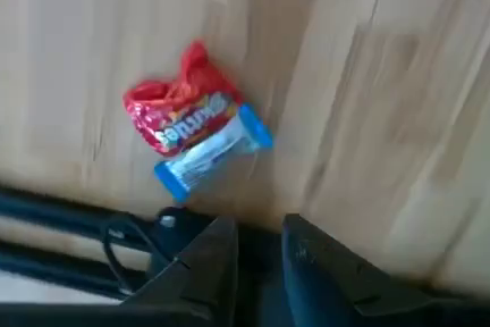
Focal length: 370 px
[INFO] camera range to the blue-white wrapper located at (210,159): 26.2 cm
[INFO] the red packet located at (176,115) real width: 4.7 cm
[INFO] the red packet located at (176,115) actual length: 7.2 cm
